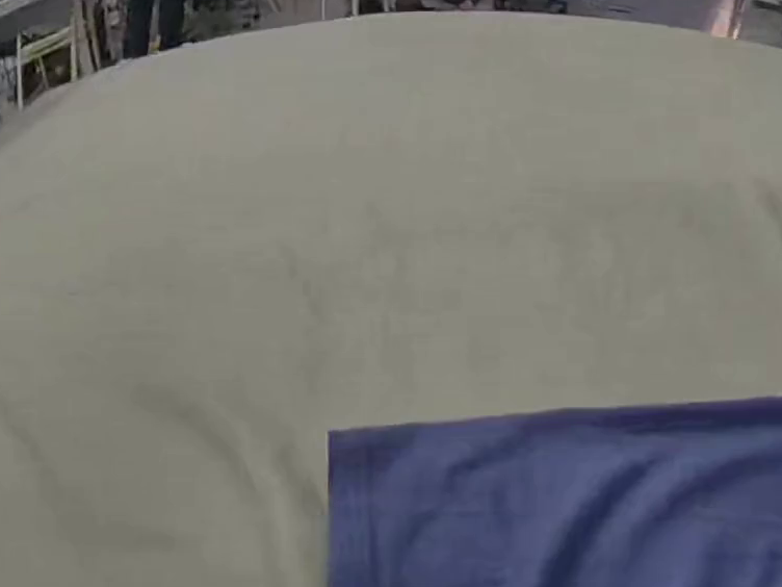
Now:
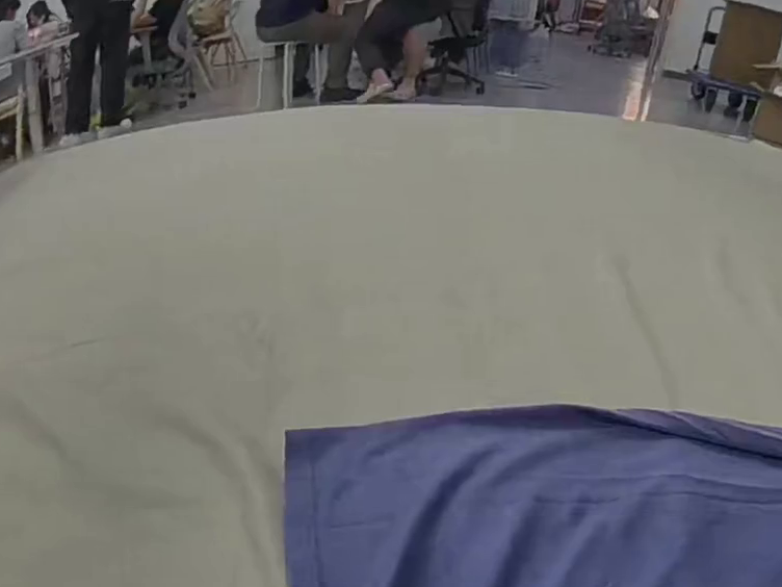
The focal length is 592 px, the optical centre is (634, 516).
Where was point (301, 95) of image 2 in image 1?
[369, 12]
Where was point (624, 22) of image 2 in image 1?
out of view
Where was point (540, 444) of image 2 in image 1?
[700, 469]
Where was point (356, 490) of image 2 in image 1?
[430, 538]
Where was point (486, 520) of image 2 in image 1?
out of view
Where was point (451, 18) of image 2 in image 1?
out of view
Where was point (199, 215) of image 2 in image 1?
[238, 132]
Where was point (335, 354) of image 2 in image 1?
[399, 312]
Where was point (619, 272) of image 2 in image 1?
[768, 214]
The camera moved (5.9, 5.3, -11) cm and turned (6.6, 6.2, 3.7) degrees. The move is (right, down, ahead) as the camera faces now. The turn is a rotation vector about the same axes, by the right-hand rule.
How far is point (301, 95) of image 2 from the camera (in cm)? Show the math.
Same point in image 1: (369, 12)
Lens distortion: too large to triangulate
Depth by eye: about 289.5 cm
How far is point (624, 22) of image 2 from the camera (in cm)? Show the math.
Same point in image 1: out of view, so can't triangulate
Depth by eye: about 534.3 cm
